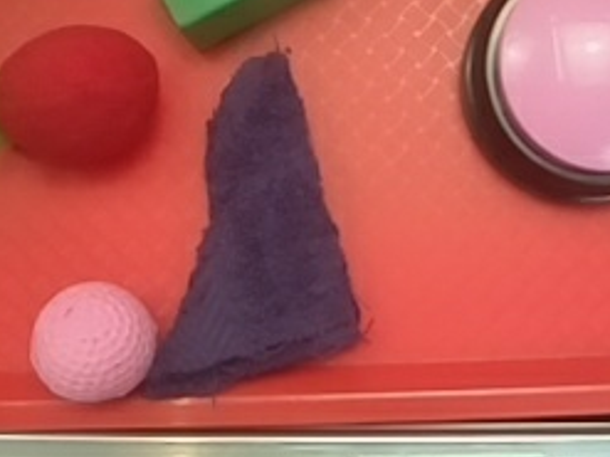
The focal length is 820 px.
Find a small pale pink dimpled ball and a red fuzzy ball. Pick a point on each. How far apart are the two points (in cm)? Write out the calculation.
Small pale pink dimpled ball: at (95, 342), depth ≈ 25.7 cm
Red fuzzy ball: at (82, 95), depth ≈ 25.8 cm
Difference across the image ≈ 7.9 cm
Depth difference = 25.8 - 25.7 = 0.1 cm
Total distance = √(difference across the image² + depth difference²) = √(7.9² + 0.1²) = 7.9 cm
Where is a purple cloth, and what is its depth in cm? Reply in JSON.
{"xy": [270, 235], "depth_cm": 27.9}
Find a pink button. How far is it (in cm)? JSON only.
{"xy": [601, 67], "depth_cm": 25.7}
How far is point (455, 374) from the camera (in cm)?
28.1
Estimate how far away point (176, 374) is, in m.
0.272
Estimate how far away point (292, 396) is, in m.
0.277
